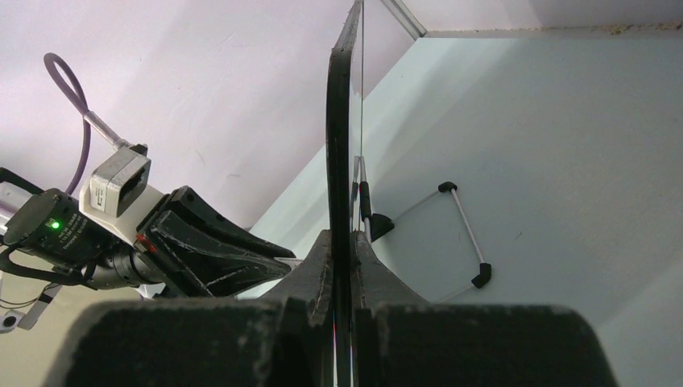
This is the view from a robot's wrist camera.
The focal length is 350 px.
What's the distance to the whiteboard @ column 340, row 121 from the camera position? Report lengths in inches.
3.6 inches
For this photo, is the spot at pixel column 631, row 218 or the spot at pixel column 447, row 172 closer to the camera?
The spot at pixel column 631, row 218
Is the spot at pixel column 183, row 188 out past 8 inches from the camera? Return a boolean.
True
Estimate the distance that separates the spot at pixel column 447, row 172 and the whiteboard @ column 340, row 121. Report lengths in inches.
15.8 inches
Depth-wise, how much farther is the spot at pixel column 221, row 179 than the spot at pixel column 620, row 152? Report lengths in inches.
25.5 inches
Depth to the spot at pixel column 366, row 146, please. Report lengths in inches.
27.8 inches
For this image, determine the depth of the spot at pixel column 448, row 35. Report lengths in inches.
29.1 inches
